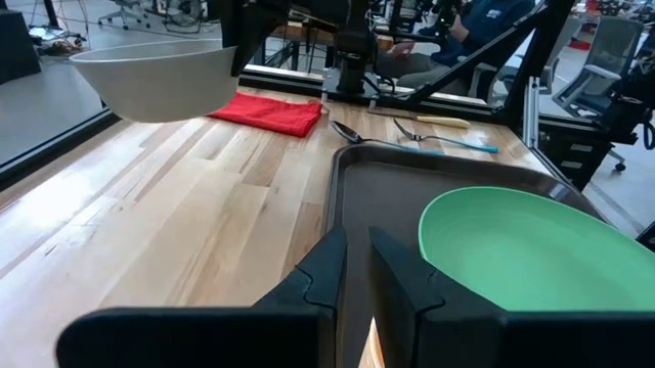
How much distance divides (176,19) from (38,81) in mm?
2610

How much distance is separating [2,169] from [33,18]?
4991 millimetres

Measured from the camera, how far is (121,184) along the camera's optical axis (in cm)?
39.9

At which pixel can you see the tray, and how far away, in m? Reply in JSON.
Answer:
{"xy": [379, 194], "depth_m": 0.450}

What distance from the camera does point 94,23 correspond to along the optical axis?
4.335 meters

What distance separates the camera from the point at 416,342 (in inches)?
2.61

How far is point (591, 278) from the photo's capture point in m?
0.346

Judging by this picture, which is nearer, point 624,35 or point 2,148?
point 2,148

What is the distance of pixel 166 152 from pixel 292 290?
1.543 ft

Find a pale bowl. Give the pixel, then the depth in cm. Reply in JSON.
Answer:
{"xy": [154, 76], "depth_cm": 28.8}

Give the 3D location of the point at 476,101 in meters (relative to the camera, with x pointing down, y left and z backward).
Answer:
(-0.212, -0.363, -0.817)

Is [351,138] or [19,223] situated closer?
[19,223]

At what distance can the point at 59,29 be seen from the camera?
3.799m

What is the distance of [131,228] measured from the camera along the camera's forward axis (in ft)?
1.110

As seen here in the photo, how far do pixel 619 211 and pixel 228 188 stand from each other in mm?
2651

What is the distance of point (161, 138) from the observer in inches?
19.99

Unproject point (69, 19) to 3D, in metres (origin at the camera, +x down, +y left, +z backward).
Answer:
(-2.112, 3.291, -4.135)

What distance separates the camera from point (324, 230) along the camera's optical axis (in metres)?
0.368
